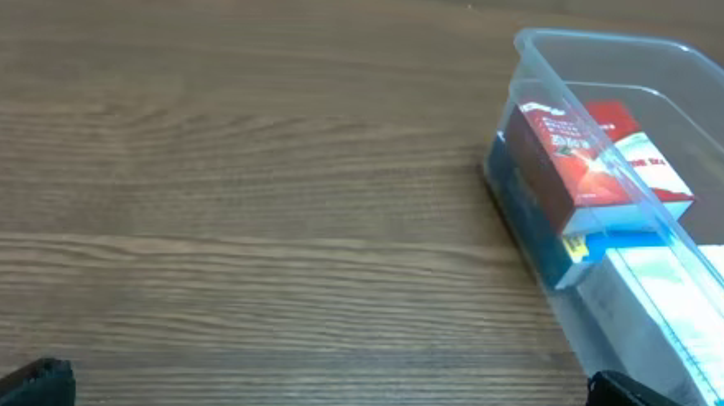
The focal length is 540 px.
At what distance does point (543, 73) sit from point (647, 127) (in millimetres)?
120

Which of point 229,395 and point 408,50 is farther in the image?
point 408,50

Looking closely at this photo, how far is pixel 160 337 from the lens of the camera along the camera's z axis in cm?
24.6

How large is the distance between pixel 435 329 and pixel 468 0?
1.493ft

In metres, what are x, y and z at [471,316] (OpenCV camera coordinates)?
(0.059, 0.062, 0.294)

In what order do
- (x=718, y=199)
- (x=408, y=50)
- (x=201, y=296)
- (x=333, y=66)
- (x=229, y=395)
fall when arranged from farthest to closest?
(x=408, y=50), (x=333, y=66), (x=718, y=199), (x=201, y=296), (x=229, y=395)

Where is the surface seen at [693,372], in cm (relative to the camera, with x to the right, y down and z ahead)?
(14.3, 7.3, 23.9)

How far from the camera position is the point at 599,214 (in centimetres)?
29.0

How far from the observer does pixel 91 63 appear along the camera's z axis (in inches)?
15.45

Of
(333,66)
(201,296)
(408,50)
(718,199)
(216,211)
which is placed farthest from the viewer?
(408,50)

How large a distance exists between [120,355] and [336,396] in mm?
100

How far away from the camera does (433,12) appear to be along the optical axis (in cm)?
57.4

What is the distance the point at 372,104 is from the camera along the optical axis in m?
0.425

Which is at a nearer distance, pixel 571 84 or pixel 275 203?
pixel 275 203

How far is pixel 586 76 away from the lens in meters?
0.358

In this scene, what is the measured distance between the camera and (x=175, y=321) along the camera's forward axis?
0.832 feet

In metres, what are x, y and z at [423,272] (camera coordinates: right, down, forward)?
(0.035, 0.040, 0.310)

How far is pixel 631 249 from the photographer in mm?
291

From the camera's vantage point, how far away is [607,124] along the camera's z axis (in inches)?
13.13

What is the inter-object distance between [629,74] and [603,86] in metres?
0.017

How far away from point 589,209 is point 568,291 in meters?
0.050

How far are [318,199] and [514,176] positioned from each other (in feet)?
0.405
